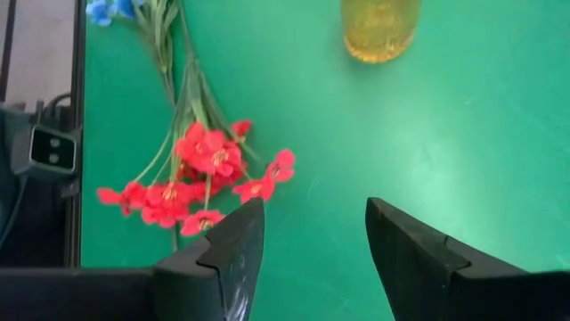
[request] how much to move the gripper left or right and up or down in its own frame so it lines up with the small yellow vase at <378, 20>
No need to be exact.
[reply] Shift 6 cm right and 8 cm up.
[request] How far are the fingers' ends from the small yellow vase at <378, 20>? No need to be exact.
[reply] Something like 17 cm.
